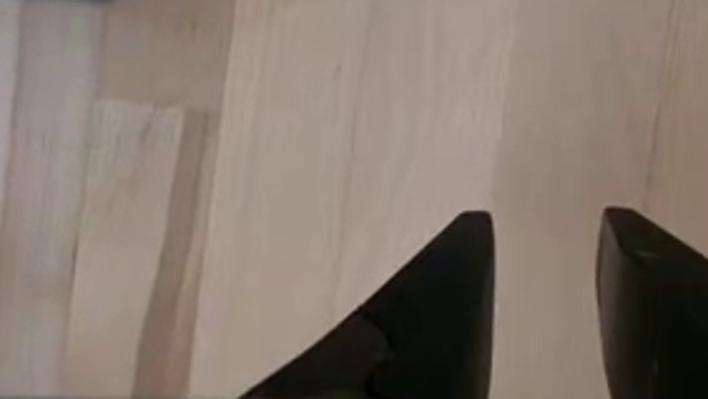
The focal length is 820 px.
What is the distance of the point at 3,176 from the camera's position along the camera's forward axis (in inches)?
12.01

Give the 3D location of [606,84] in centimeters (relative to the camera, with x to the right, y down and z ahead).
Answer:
(7.6, -3.5, 23.7)

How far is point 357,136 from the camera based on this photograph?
26.3cm

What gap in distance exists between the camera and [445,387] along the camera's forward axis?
6.4cm

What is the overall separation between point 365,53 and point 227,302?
9.5 centimetres

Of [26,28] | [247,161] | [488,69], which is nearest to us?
[488,69]

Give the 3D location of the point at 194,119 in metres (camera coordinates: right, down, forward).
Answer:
(-0.052, -0.027, 0.280)

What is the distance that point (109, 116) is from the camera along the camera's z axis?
0.290 m

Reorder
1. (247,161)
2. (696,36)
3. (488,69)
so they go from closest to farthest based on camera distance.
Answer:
1. (696,36)
2. (488,69)
3. (247,161)

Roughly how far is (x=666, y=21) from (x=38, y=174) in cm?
21.8

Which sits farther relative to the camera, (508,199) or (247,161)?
(247,161)

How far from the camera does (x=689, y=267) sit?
0.273 ft

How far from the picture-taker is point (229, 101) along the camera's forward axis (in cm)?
27.6

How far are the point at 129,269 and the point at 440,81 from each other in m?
0.126

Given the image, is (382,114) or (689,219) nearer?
(689,219)

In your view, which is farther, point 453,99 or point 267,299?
point 267,299

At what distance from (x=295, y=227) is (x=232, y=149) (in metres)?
0.033

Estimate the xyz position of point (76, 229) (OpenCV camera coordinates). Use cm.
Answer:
(-9.4, 0.9, 29.8)

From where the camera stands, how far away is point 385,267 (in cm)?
26.5

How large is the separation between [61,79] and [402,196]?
12.8 centimetres

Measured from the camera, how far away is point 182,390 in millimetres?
292

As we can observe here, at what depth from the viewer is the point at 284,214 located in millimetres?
274

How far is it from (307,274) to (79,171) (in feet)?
0.292
